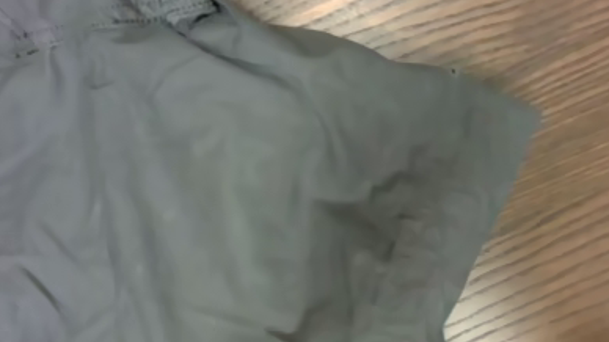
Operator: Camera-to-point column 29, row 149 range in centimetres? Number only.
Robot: 33.8
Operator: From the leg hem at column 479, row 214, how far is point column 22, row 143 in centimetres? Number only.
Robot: 28.8
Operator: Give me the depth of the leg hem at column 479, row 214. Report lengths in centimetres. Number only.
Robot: 30.6
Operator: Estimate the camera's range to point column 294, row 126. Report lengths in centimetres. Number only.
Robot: 31.2
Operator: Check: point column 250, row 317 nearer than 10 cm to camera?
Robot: no
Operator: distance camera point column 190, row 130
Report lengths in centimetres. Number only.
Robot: 32.2
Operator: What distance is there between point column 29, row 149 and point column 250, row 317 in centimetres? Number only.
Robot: 17.5
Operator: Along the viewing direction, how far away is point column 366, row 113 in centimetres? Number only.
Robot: 30.5
